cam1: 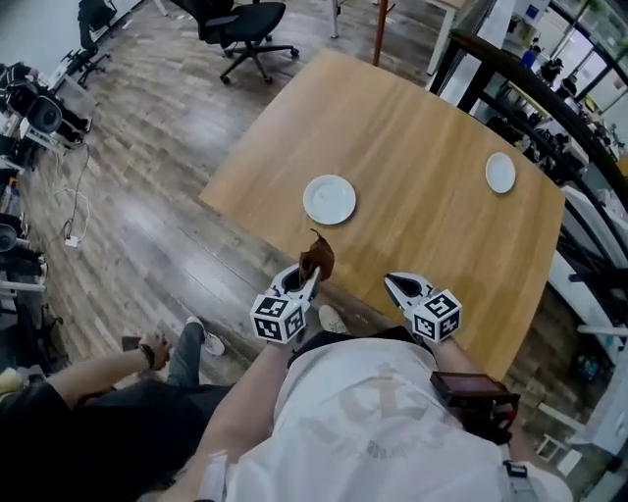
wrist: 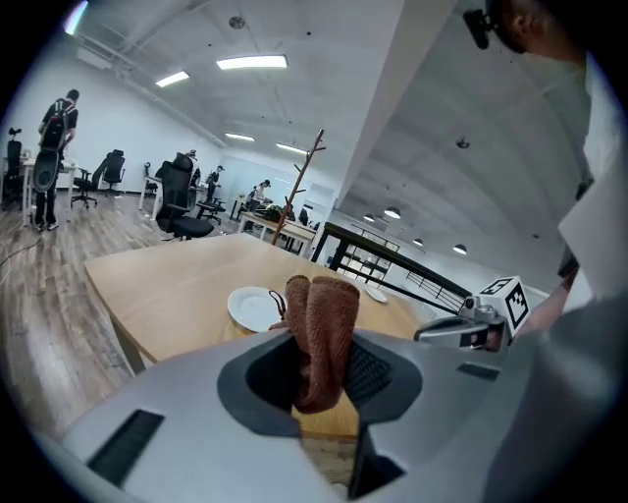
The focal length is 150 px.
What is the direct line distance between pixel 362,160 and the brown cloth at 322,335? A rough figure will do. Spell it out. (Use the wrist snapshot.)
eight feet
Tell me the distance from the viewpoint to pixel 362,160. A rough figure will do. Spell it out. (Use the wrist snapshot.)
seven feet
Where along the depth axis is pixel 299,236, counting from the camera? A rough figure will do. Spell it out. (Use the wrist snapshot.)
six feet
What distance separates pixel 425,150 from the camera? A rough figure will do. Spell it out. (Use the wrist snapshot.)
eight feet
